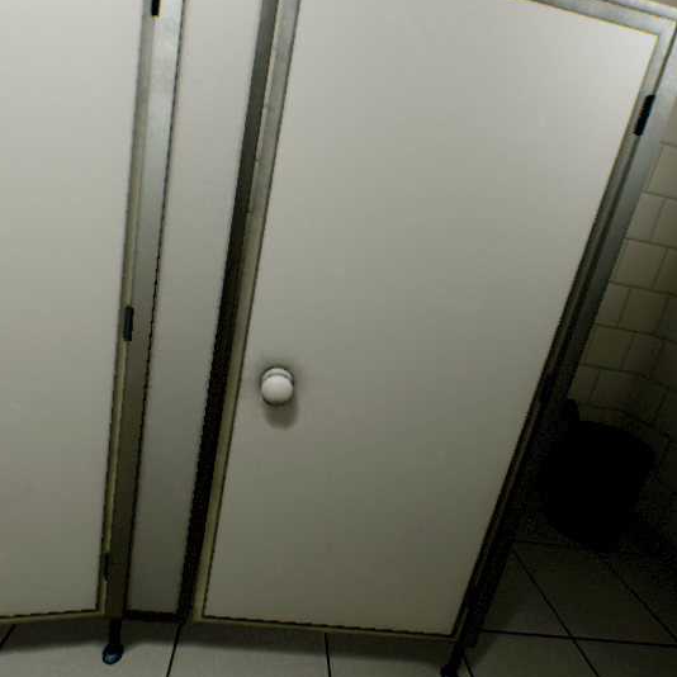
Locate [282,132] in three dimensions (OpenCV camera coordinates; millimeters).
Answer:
(-126, -453, 861)

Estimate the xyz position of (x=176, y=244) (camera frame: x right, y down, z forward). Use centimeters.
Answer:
(-37, -22, 90)

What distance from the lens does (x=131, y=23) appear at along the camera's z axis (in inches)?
29.7

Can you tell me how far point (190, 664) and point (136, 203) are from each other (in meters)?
1.37

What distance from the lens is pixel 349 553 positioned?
122cm

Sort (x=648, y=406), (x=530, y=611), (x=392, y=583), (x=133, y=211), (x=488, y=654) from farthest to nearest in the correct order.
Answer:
(x=648, y=406) → (x=530, y=611) → (x=488, y=654) → (x=392, y=583) → (x=133, y=211)

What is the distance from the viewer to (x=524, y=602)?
1833 mm

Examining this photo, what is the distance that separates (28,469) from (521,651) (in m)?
1.78

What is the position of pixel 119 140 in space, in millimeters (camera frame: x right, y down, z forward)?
(-465, -422, 813)

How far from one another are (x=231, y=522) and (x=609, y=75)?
144 cm

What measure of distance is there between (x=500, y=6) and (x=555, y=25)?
13 centimetres

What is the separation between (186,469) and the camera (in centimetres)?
107

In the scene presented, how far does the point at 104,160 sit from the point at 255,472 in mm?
838

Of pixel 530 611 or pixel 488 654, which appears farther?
pixel 530 611

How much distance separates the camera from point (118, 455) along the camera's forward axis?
103cm

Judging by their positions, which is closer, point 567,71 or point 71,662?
point 567,71

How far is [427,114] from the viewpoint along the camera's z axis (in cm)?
89

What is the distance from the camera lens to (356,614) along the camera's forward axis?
1.30 m

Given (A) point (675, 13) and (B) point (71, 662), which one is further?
(B) point (71, 662)

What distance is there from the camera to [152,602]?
119cm

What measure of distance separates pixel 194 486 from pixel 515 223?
106 centimetres

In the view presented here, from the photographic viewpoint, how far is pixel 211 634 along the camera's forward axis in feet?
4.53

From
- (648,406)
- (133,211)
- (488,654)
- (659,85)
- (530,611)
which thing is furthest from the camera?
(648,406)
